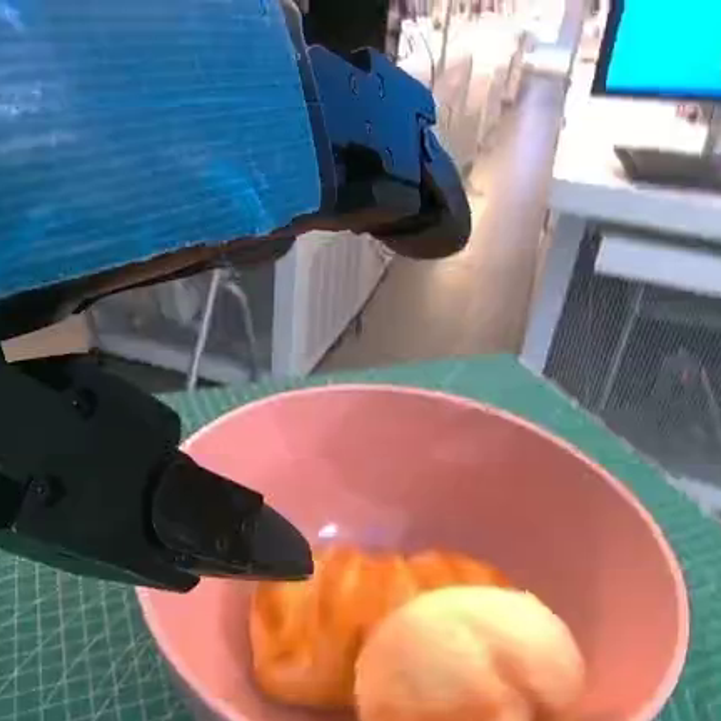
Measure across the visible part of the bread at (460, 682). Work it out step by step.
Physical span: about 7.2 cm
Edge pixels: (356, 682), (583, 682)
Span in the image = 583 - 356 = 227 px
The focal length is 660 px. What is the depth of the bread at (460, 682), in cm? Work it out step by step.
Depth = focal length * physical span / span in the image = 660 * 7.2 / 227 = 20.9 cm
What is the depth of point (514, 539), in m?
0.311
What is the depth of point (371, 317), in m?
2.132
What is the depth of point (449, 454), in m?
0.328
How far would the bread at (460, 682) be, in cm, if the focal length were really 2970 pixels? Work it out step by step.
Depth = focal length * physical span / span in the image = 2970 * 7.2 / 227 = 94.2 cm
